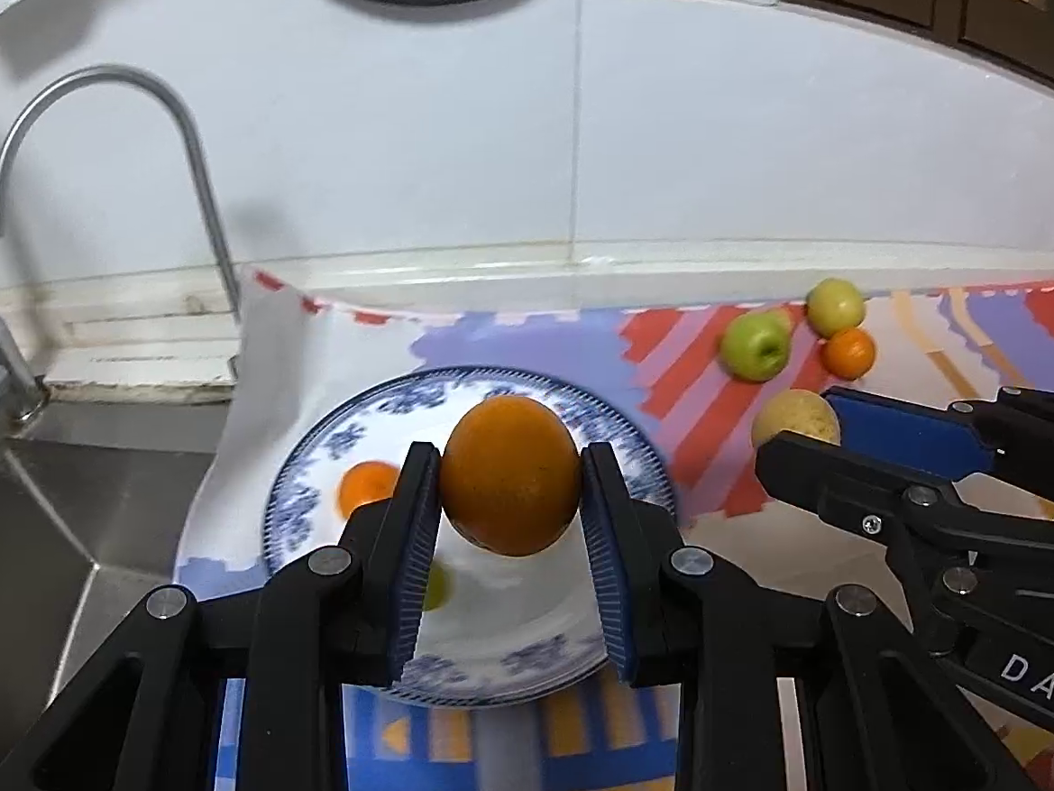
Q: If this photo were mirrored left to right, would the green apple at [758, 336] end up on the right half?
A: no
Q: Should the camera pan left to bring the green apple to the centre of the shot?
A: no
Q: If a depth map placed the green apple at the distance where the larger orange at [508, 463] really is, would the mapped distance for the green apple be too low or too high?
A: too low
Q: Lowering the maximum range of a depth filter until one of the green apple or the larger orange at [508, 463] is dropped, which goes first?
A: the green apple
